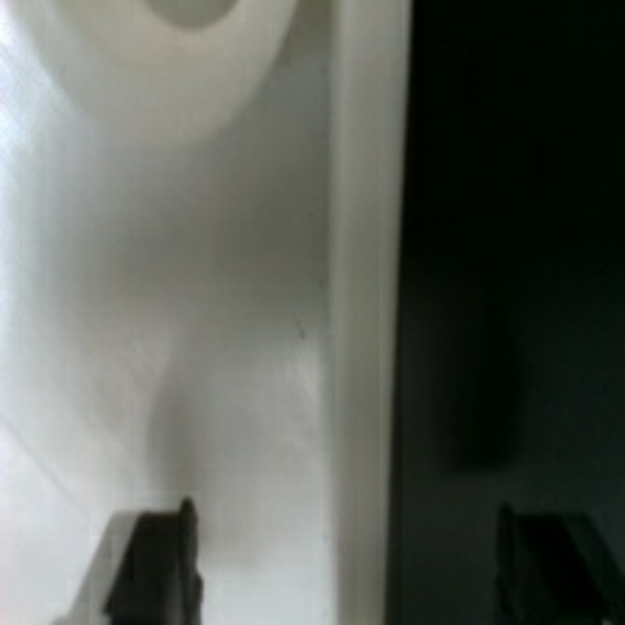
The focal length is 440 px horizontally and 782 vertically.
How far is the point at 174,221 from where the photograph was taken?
0.086m

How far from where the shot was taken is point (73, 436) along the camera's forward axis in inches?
3.77

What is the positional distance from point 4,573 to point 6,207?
0.051m

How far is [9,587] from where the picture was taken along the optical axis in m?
0.104

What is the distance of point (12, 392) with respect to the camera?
9.3 centimetres

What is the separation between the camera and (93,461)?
3.82 inches

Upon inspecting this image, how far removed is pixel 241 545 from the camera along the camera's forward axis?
103 mm

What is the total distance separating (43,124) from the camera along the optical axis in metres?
0.082

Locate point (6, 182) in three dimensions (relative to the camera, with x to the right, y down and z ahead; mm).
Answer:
(-59, -13, 83)

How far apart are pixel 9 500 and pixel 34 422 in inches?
0.55

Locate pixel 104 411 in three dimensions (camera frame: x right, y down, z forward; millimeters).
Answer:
(-45, 13, 95)

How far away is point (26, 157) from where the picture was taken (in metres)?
0.083

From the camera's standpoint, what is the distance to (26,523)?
0.100 m

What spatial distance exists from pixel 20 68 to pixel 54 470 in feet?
0.158

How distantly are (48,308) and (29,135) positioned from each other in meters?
0.020

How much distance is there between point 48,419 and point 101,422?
11 millimetres

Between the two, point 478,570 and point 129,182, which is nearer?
point 129,182

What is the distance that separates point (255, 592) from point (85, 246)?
0.058m

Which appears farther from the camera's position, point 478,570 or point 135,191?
point 478,570

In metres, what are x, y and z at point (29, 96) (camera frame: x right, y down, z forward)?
(-0.052, -0.022, 0.080)
